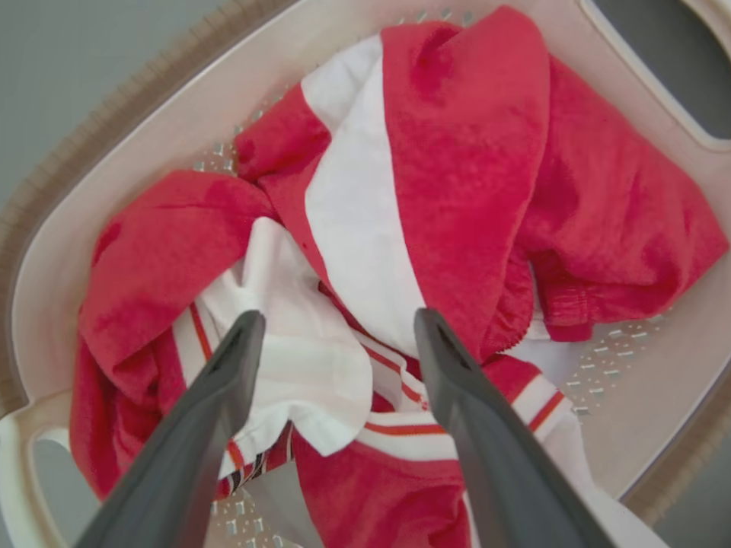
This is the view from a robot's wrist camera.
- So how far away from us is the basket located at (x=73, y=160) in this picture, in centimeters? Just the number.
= 12.5
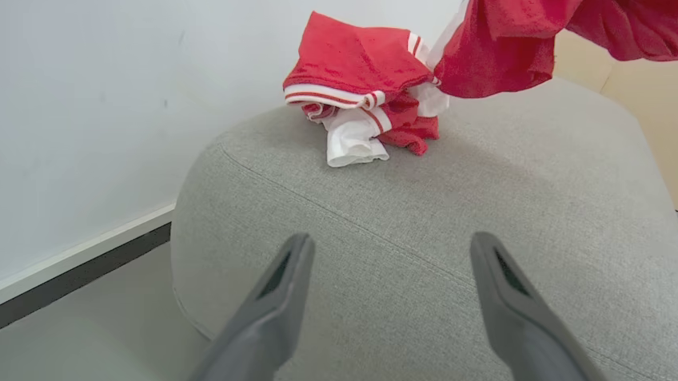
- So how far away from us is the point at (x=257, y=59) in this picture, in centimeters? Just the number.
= 73.3
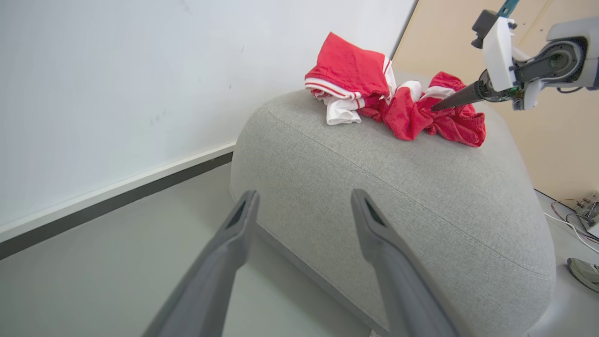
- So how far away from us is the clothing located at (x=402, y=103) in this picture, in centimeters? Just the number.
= 36.2
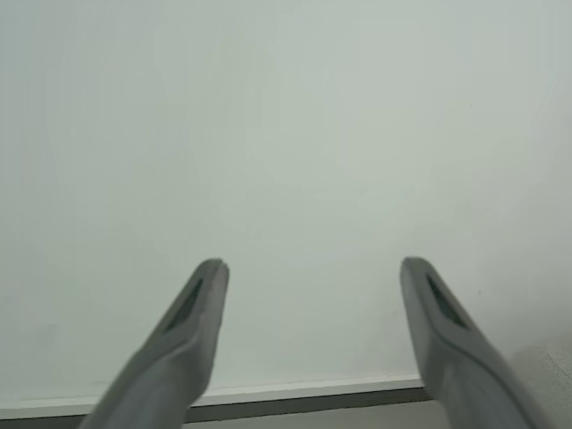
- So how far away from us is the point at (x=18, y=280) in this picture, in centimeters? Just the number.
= 57.0
